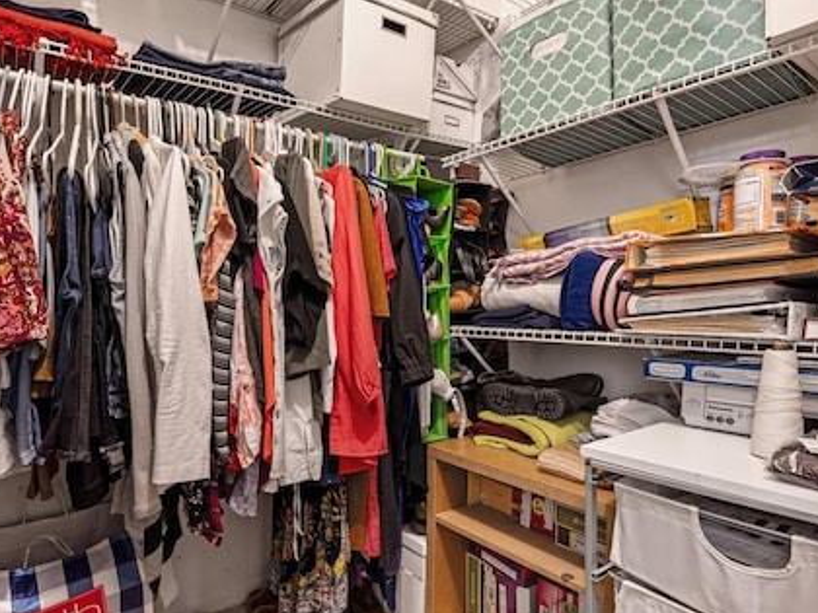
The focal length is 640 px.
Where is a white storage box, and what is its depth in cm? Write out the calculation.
Position in the image: (363, 53)
Opposite edges: (279, 32), (433, 72)
Size in pixels = √((433 − 279)² + (72 − 32)²) = 159 px
Real size ≈ 37.9 cm
Distance from the camera = focal length × real size ÷ size in pixels = 640 × 37.9 ÷ 159 = 152.6 cm
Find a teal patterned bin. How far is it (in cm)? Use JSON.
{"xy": [557, 63], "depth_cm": 140.3}
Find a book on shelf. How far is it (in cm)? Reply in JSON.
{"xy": [739, 273], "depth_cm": 107.1}
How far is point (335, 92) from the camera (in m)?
1.466
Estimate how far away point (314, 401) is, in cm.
128.9
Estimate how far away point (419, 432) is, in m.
1.508
